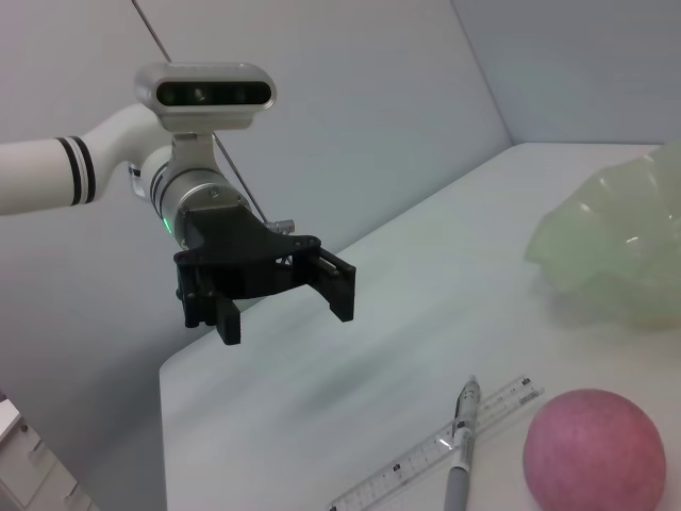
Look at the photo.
Which is nearer to us in this shot, the pink peach at <593, 454> or the spot at pixel <483, 96>?
[A] the pink peach at <593, 454>
[B] the spot at pixel <483, 96>
Answer: [A]
Depth comparison between the spot at pixel <145, 466> and the spot at pixel <5, 454>: which is farther?
[A] the spot at pixel <145, 466>
[B] the spot at pixel <5, 454>
Answer: [B]
Distance of the spot at pixel <80, 49> from camera < 500 millimetres?
[A] Yes
[B] No
Answer: [B]
What distance separates the spot at pixel <80, 49> from the pink peach at <593, 454>?
[A] 1041 millimetres
[B] 495 millimetres
[C] 718 millimetres
Answer: [C]
Give me the range from the camera to the spot at pixel <312, 129>.
[A] 407 millimetres
[B] 871 millimetres
Answer: [B]
How far is the spot at pixel <596, 48> from where the picture was taken?
[A] 2413 millimetres
[B] 1294 millimetres
[C] 693 millimetres
Answer: [C]
For this image, is the spot at pixel <251, 191> less than 520 millimetres away from the camera?
[A] Yes
[B] No
Answer: [B]
